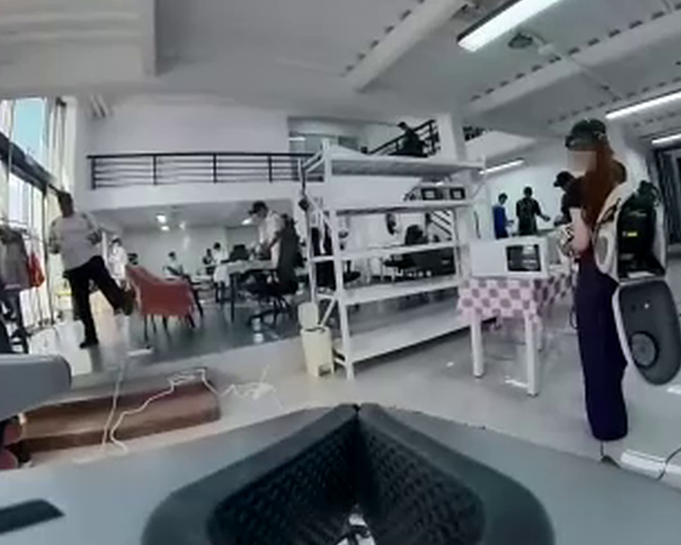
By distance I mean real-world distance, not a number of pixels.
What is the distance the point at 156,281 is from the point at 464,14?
402.4 centimetres

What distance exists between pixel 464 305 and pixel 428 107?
2.72 metres

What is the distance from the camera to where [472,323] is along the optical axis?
232.3 cm

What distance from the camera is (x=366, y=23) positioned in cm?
238.3

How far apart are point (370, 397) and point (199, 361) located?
1499mm

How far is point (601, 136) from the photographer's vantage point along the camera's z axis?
125.8 centimetres

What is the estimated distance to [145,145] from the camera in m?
7.38

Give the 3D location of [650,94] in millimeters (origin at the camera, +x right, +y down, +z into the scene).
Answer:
(4420, -2492, 3315)

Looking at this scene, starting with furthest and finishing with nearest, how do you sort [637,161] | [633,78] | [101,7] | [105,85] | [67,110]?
[67,110] → [637,161] → [633,78] → [105,85] → [101,7]

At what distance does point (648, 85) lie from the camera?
3.13 metres

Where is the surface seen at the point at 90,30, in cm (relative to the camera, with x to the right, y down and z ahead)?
(-193.7, -179.6, 187.0)

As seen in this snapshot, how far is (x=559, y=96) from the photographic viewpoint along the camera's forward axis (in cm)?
375.9

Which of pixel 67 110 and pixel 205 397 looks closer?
pixel 205 397

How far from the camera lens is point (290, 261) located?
4.05m

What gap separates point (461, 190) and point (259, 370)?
283.1 cm

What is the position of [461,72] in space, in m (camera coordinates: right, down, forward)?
(1.344, -2.235, 3.246)

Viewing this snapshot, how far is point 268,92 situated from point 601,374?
341.9cm

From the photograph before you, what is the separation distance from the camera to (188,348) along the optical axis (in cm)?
309.7

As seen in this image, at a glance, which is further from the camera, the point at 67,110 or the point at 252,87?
the point at 67,110

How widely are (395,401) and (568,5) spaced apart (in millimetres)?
3465

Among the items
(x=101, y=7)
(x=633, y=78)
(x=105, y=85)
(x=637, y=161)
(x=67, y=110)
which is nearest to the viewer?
(x=101, y=7)

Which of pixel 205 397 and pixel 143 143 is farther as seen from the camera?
pixel 143 143

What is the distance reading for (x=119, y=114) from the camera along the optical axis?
712.3 centimetres
